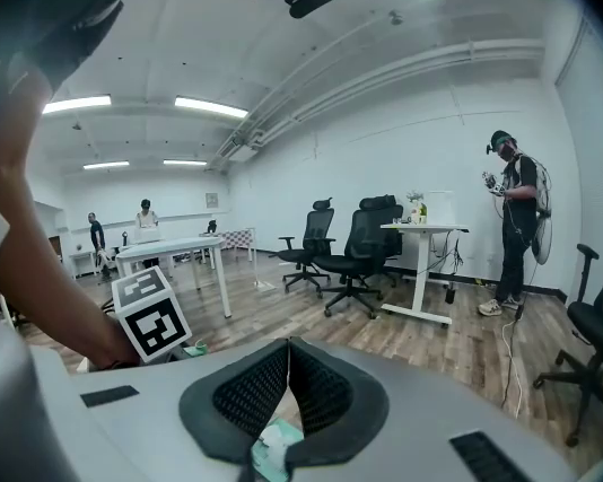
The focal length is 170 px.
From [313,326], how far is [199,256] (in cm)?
415.0

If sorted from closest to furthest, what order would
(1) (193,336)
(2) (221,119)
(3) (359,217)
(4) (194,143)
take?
(1) (193,336) < (3) (359,217) < (2) (221,119) < (4) (194,143)

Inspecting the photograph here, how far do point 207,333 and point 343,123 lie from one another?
11.580ft

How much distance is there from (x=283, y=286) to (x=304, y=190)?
6.982 feet

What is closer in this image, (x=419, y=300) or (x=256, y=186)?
(x=419, y=300)

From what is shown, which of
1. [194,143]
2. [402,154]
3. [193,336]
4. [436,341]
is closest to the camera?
[436,341]

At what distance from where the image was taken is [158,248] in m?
1.016

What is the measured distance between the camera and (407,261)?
228.4 cm

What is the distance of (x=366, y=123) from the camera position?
2405 millimetres

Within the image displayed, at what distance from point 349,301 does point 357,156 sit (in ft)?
7.402

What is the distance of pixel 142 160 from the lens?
145.00 inches

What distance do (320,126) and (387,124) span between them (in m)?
1.324

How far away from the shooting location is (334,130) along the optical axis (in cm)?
281.5

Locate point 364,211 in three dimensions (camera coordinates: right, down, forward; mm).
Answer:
(699, -332, 1859)

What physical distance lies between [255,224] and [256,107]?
3.075 m

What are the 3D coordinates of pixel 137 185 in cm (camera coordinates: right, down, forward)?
(-492.3, -180.2, 380.3)

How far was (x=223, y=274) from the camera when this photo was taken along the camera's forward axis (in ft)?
4.547

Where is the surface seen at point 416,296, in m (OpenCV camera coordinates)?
(0.895, 0.412, 1.156)

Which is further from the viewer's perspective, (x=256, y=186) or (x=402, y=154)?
(x=256, y=186)

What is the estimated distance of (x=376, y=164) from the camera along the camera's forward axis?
241.0 centimetres

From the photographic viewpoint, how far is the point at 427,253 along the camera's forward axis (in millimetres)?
1090

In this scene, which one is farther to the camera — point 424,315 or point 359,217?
point 359,217

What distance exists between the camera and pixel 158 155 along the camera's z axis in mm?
3582
